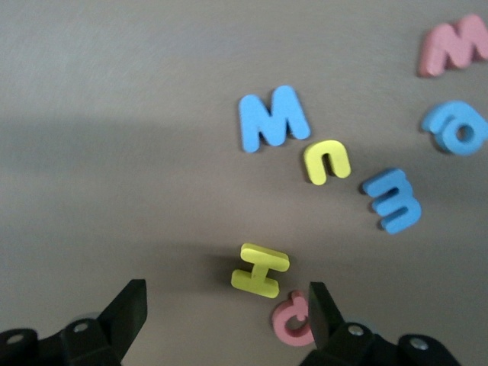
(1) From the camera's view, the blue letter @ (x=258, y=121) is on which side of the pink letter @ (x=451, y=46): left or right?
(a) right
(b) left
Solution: b
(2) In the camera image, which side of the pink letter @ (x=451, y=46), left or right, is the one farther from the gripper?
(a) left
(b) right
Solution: b
